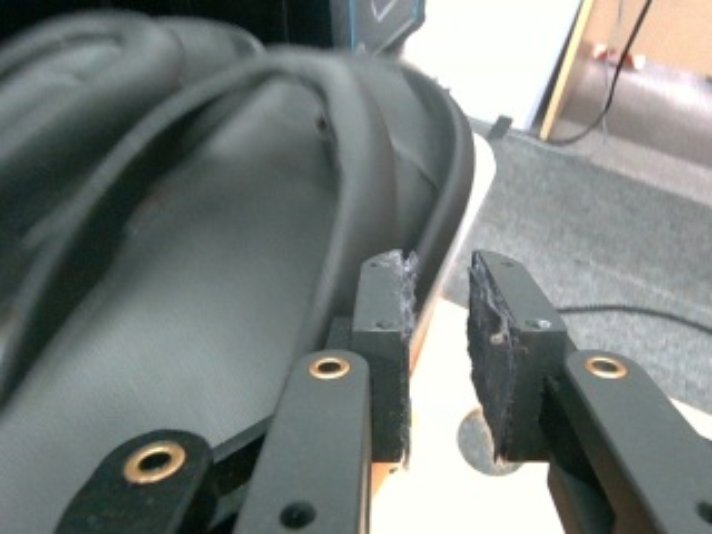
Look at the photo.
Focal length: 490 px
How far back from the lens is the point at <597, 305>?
1.11 meters.
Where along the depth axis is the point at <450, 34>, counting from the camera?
1.68 meters.
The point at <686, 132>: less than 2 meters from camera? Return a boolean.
True
